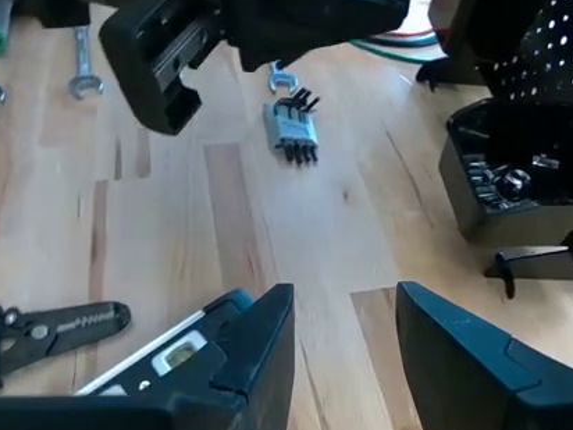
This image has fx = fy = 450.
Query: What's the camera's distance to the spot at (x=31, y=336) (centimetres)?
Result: 27.0 cm
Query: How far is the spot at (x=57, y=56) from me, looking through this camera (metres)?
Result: 0.447 m
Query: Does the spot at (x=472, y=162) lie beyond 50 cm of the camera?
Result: no
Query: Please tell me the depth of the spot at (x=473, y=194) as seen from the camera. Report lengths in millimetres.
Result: 279 mm
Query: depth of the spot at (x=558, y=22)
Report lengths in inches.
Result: 15.0 in
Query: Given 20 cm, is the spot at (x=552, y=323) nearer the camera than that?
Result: no
